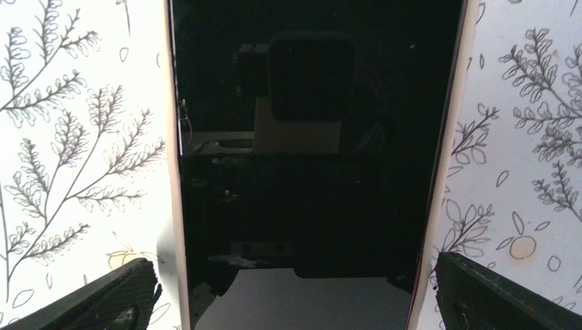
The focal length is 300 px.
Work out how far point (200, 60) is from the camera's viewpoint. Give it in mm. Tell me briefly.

Roughly 82 millimetres from the viewpoint.

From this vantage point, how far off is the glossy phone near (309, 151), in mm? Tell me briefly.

Maybe 89 millimetres.

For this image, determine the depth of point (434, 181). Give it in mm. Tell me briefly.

Roughly 92 millimetres.

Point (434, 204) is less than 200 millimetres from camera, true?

Yes

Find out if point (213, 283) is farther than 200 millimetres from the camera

No

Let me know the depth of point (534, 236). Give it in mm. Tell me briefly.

About 98 millimetres.

